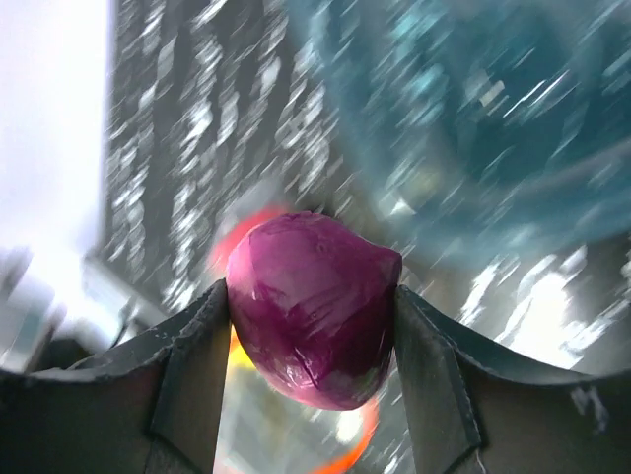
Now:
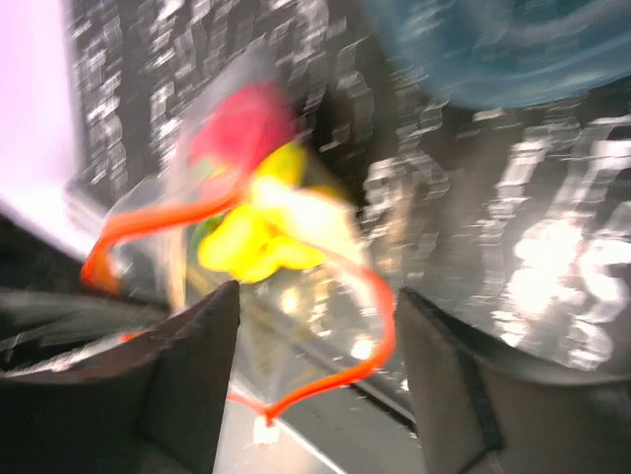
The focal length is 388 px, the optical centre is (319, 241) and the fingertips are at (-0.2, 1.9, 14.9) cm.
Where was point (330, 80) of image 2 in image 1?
[329, 206]
